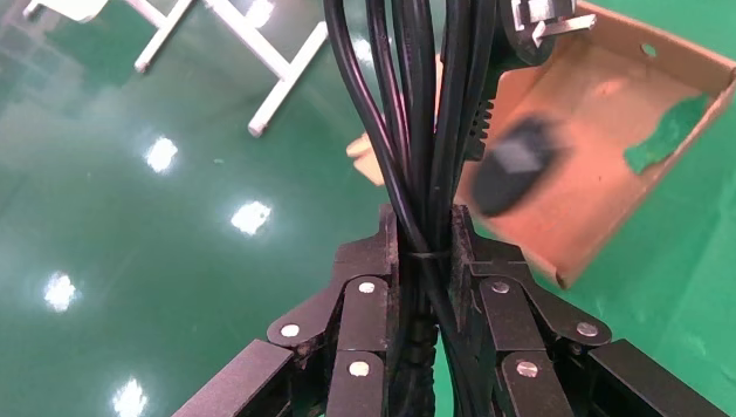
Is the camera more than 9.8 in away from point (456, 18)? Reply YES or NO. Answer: NO
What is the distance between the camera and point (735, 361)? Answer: 38.6 cm.
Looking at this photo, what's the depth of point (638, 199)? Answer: 44.2 cm, roughly.
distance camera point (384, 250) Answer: I'd estimate 14.0 cm.
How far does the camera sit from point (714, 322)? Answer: Point (714, 322) sits about 40.2 cm away.
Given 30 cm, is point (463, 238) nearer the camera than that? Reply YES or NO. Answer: YES
